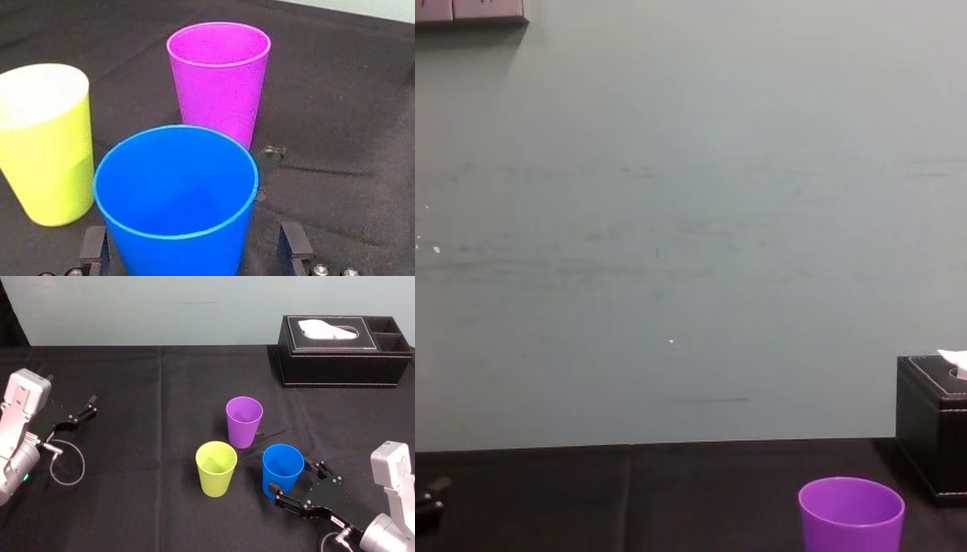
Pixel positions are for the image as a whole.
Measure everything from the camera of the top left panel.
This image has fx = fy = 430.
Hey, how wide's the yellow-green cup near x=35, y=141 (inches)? Looks like 2 inches.
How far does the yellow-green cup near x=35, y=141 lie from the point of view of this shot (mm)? The yellow-green cup near x=35, y=141 sits about 205 millimeters away.
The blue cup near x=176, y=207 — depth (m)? It's about 0.21 meters away.
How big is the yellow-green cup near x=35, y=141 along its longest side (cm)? Approximately 9 centimeters.
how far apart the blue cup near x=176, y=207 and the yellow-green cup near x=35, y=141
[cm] Just about 8 centimeters.
